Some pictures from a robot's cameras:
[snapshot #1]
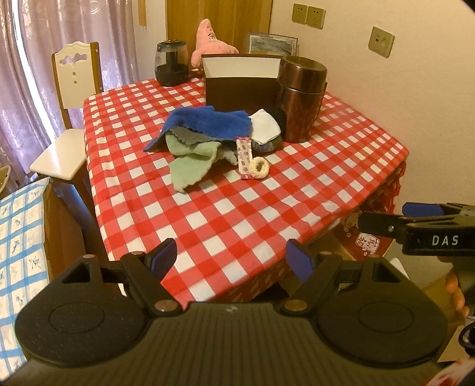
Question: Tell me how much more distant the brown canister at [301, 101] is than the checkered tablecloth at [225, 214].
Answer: 6.6 cm

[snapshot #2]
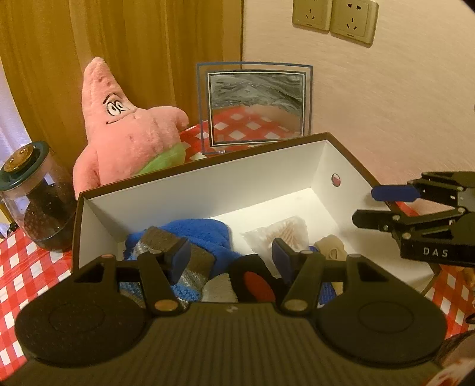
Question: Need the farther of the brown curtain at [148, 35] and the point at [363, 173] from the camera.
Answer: the brown curtain at [148, 35]

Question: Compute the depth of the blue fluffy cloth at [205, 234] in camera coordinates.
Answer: 27.2 cm

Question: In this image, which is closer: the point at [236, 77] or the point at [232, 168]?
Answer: the point at [232, 168]

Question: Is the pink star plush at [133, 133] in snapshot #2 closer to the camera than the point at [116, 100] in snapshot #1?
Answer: yes

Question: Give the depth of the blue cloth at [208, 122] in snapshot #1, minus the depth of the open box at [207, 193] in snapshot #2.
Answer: 16.3 cm

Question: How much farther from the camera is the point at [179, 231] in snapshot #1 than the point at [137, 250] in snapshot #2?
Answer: 11.9 cm

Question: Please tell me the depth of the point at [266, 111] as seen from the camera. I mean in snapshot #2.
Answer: 40.0 cm

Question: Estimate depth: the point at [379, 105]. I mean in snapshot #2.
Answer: 32.1 cm

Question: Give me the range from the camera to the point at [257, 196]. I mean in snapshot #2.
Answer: 33.9 cm

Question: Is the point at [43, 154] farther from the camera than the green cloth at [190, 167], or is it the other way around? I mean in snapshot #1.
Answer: the point at [43, 154]

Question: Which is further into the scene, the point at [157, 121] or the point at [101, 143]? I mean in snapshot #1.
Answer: the point at [157, 121]

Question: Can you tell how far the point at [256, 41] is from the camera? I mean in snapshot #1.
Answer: 78.1 cm

